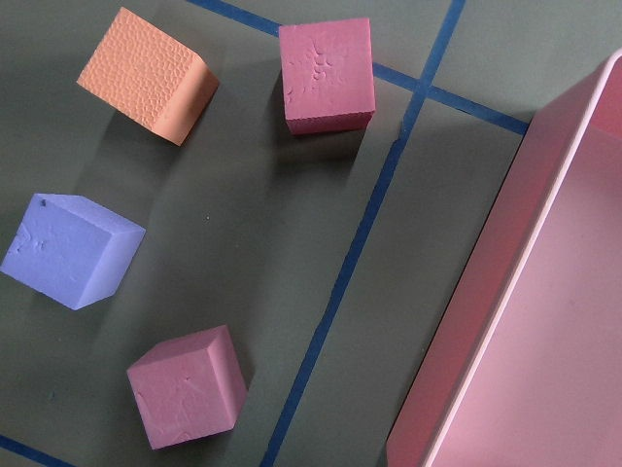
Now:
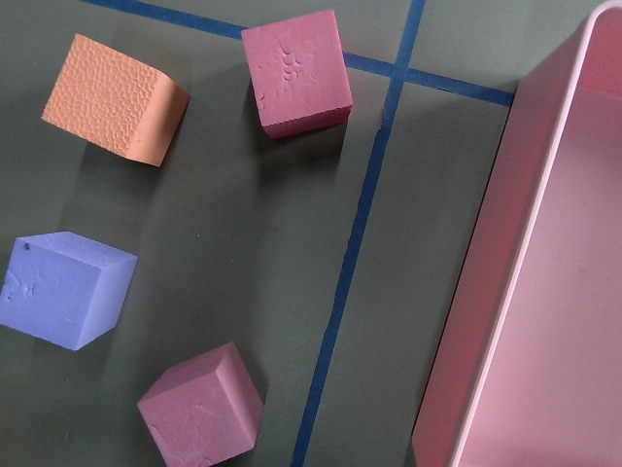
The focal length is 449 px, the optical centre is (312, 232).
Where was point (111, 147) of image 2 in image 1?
[139, 119]
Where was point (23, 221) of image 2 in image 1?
[41, 180]
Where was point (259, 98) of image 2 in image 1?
[287, 93]
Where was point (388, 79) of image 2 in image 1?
[410, 93]
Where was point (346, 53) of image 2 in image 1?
[374, 62]
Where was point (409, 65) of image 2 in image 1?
[432, 83]
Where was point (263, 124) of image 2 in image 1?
[287, 117]
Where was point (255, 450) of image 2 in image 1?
[233, 433]
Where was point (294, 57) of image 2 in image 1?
[326, 59]
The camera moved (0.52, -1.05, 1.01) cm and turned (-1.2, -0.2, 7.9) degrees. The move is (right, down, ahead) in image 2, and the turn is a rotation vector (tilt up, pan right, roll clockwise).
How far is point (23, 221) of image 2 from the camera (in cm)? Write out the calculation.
Match in image 1: (41, 180)
Lens distortion: small
With the camera's turn undone = (41, 180) rotated by (1.2, 0.2, -7.9) degrees = (37, 208)
Parallax in x = 37 − 23 = 14 px
Pixels from centre = 37 − 312 = -275 px
Depth = (focal length × move right − pixels from centre × move ahead) / parallax = (449 × 0.52 − (-275) × 1.01) / 14 = (233.48 − (-277.75)) / 14 = 511.23 / 14 = 36.5 cm
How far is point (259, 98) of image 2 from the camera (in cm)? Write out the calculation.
Match in image 1: (287, 93)
Lens distortion: small
With the camera's turn undone = (287, 93) rotated by (1.2, 0.2, -7.9) degrees = (269, 87)
Parallax in y = 87 − 98 = -11 px
Pixels from centre = 87 − 232 = -145 px
Depth = (focal length × move down − pixels from centre × move ahead) / parallax = (449 × (-1.05) − (-145) × 1.01) / (-11) = (-471.45 − (-146.45)) / (-11) = -325 / (-11) = 29.5 cm
